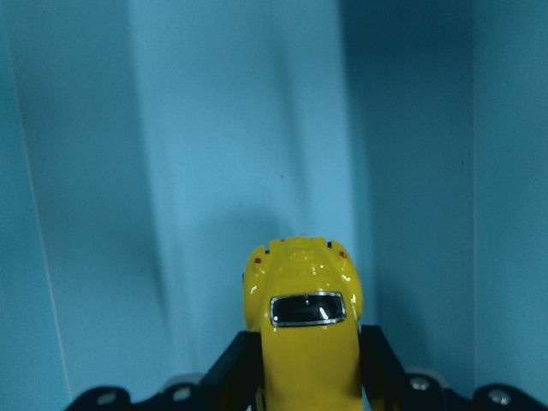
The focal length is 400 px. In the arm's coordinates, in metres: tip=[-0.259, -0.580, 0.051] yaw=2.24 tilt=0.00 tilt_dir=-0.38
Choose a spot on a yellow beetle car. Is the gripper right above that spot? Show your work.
Yellow beetle car: pixel (303, 299)
Where the gripper would land: (306, 351)
Error right in the picture ≈ -0.001 m
Error up in the picture ≈ 0.026 m
Picture right, in the arm's axes = (cos(yaw), sin(yaw)) = (cos(2.24), sin(2.24)) = (-0.620, 0.784)
Picture up, in the arm's axes = (-sin(yaw), cos(yaw)) = (-0.784, -0.620)
Move = error right × picture right + error up × picture up = -0.001 × (-0.620, 0.784) + 0.026 × (-0.784, -0.620) = (-0.020, -0.017) m
New position = tip + move = (-0.259, -0.580) + (-0.020, -0.017) = (-0.279, -0.597) m
Distance to move = √((-0.020)² + (-0.017)²) = 0.026 m
Lined up (within 0.02 m)? 0.026 ≥ 0.02, so no
